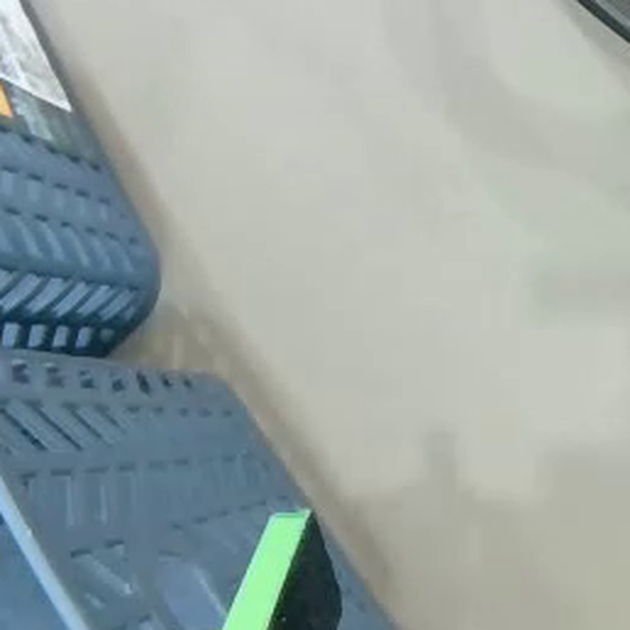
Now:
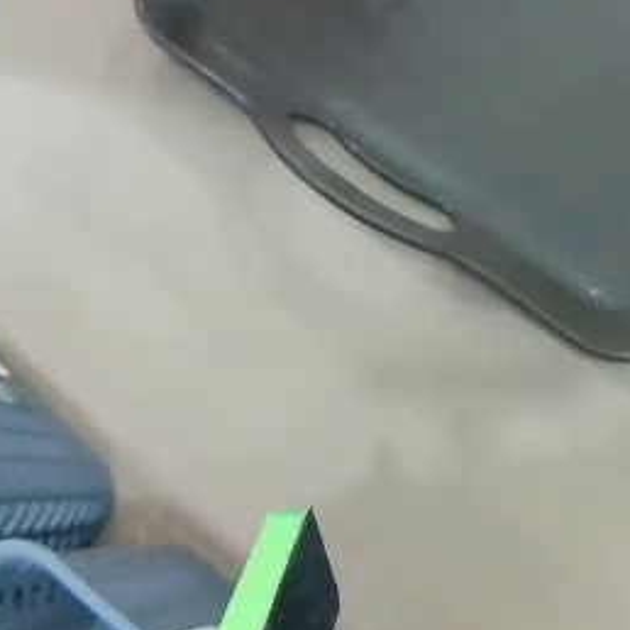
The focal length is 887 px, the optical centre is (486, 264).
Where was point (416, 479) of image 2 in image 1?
[555, 379]
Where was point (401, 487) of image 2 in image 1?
[531, 384]
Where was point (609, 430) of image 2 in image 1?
out of view
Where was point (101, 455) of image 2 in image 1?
[156, 238]
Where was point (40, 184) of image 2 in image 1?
out of view
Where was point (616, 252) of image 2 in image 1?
out of view
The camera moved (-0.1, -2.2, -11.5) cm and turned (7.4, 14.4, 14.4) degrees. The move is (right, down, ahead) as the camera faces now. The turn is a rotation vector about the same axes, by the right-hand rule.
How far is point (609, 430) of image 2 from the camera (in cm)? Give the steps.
Match in image 1: out of view, so can't triangulate
Depth ≈ 35.5 cm
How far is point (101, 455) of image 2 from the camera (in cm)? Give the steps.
Match in image 1: (156, 238)
Lens distortion: too large to triangulate
Depth ≈ 35.7 cm
